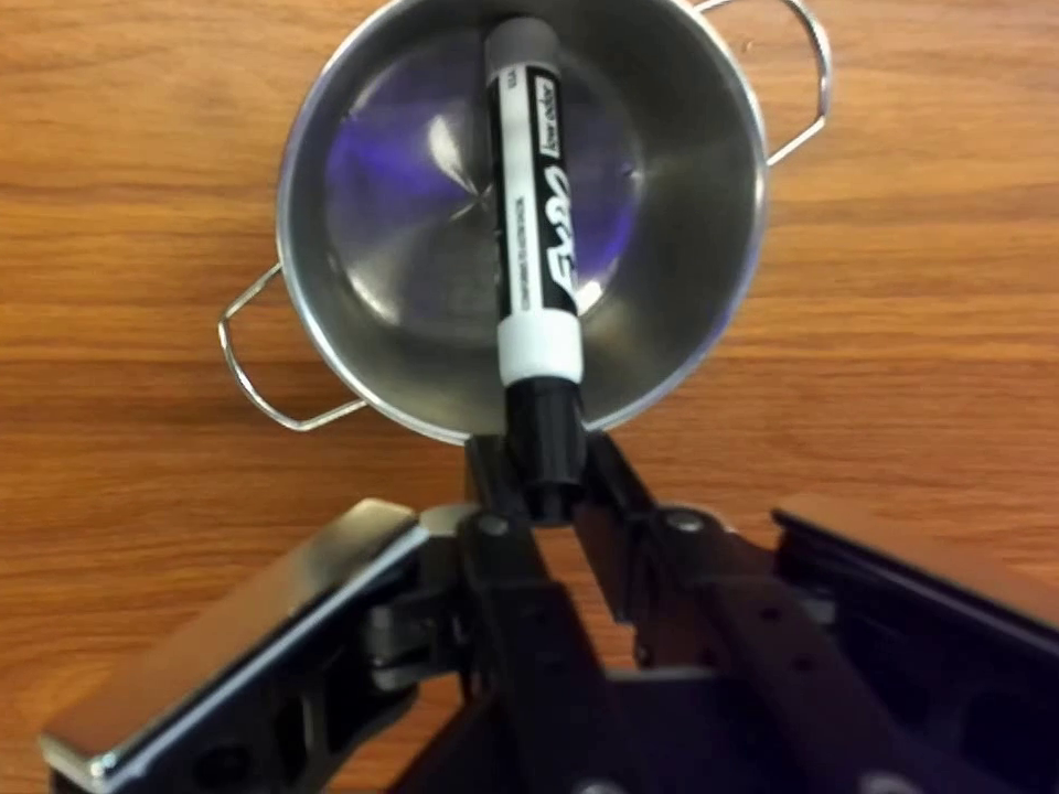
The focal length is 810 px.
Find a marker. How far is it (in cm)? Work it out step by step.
Location: (541, 332)
Opposite edges: (500, 270), (575, 266)
Apparent span = sqrt((575 - 500)^2 + (270 - 266)^2) = 75 px
True span ≈ 1.6 cm
Distance from the camera = focal length * true span / apparent span = 810 * 1.6 / 75 = 17.3 cm
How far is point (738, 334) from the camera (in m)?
0.241
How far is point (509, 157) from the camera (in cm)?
17.7
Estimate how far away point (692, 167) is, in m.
0.176
